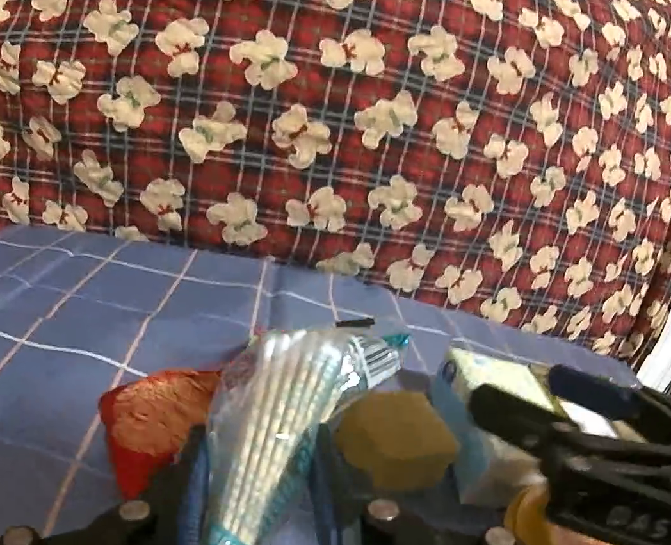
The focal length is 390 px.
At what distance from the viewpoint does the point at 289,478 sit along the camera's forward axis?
9.7 cm

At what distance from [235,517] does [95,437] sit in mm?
148

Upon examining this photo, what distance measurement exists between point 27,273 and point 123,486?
29.1 centimetres

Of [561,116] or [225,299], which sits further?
[561,116]

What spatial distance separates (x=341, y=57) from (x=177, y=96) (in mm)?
194

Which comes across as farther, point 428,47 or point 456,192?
point 456,192

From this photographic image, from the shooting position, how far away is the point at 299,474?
0.100 metres

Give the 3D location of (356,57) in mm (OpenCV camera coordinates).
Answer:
(35, -253, 413)

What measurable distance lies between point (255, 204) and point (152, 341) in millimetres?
242

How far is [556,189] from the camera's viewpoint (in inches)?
21.24

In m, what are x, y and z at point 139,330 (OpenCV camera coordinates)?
(-0.158, 0.045, 0.287)

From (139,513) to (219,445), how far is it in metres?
0.039

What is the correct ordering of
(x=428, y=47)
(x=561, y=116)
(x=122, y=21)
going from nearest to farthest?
(x=122, y=21)
(x=428, y=47)
(x=561, y=116)

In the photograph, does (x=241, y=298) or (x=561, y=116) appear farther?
(x=561, y=116)

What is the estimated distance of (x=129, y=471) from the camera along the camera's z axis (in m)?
0.152

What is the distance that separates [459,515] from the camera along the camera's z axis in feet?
0.692

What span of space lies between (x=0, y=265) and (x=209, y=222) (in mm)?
263

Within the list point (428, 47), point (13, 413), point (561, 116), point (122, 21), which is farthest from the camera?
point (561, 116)

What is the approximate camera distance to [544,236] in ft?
1.885

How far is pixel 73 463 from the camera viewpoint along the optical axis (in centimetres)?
15.4

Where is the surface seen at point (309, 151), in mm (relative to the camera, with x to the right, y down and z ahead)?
(-26, -145, 454)

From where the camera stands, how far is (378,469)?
196 millimetres

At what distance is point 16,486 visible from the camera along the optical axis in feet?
0.407
